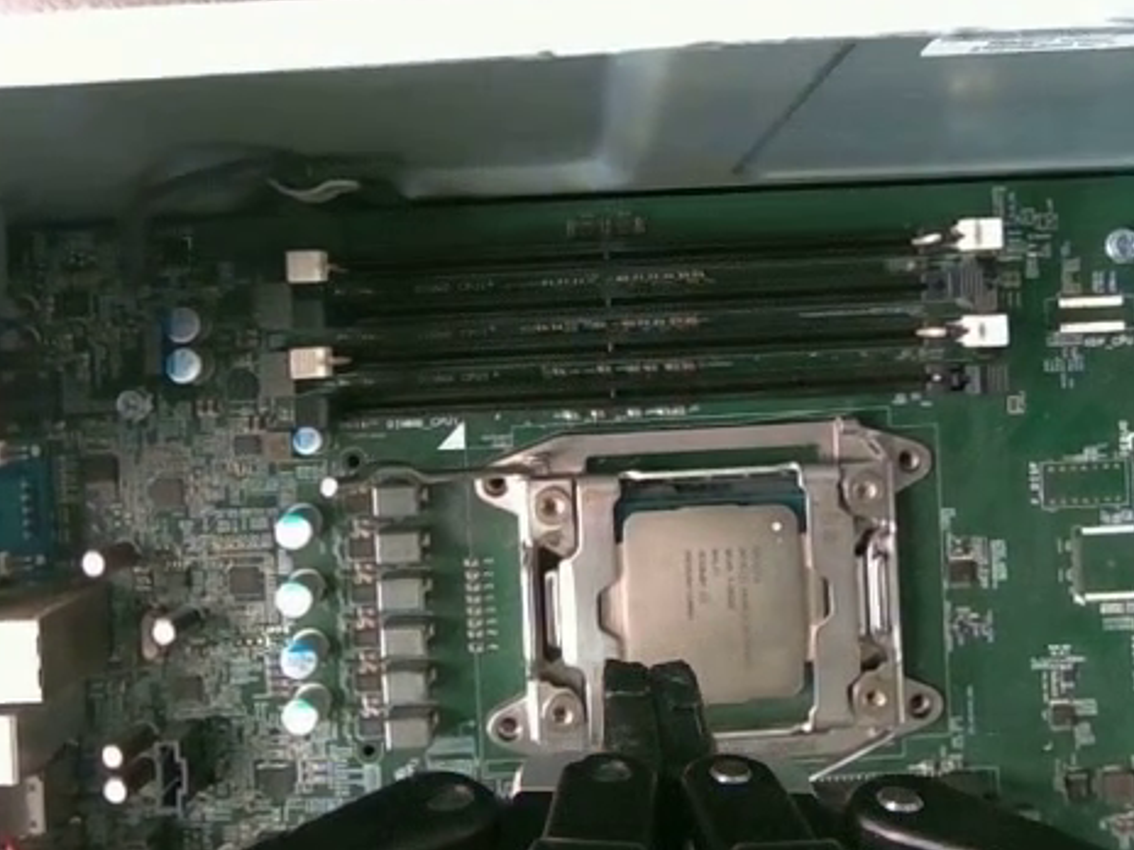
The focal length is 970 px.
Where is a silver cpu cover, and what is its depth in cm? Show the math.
Pixel: (773, 599)
Opposite edges: (526, 613), (897, 593)
Span in pixels = sqrt((897 - 526)^2 + (613 - 593)^2) = 372 px
True span: about 8.2 cm
Depth = focal length * true span / span in pixels = 970 * 8.2 / 372 = 21.4 cm
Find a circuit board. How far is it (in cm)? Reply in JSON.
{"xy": [1115, 489], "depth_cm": 22.0}
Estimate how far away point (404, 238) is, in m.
0.220
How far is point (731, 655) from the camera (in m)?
0.211
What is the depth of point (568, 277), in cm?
21.9
